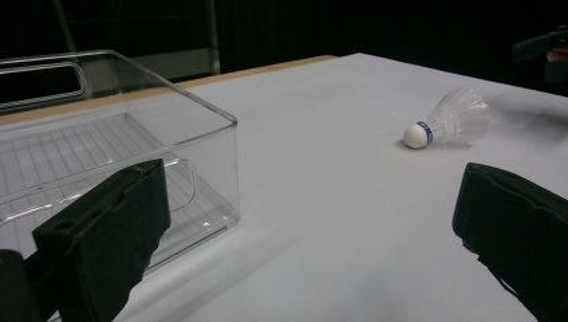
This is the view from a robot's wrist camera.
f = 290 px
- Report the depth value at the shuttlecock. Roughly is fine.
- 30 centimetres
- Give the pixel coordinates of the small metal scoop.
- I can't answer that: there isn't a small metal scoop in the photo.
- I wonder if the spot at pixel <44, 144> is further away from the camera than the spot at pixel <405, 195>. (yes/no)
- Yes
